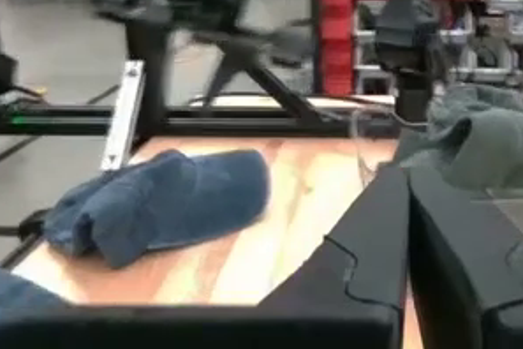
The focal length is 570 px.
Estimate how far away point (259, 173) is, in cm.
58.4
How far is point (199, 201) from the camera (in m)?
0.536
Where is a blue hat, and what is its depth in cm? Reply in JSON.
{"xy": [176, 201], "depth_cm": 51.8}
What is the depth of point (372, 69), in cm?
239.6
